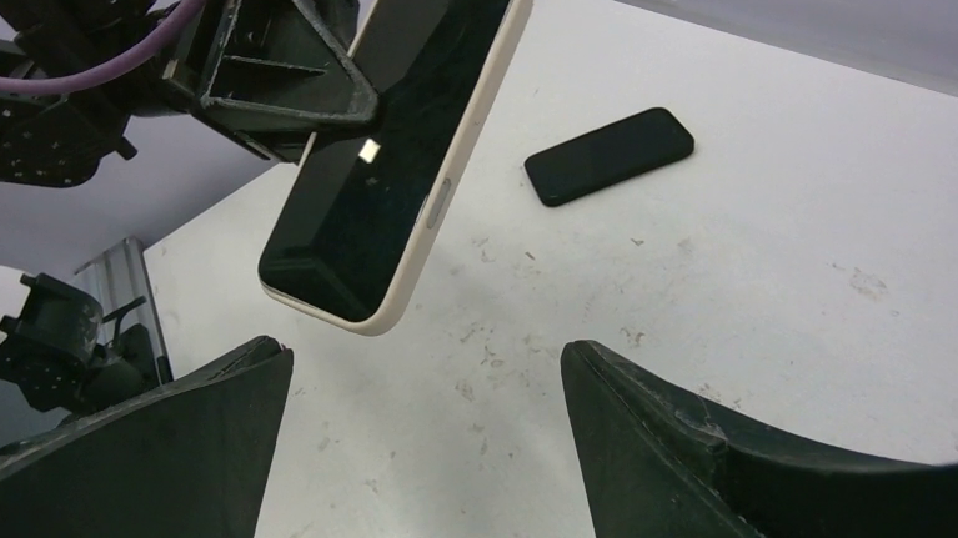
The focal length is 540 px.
how big is the phone at (646, 140) lengthwise
Answer:
15.2 cm
The phone at (646, 140) — depth?
Answer:
51.8 cm
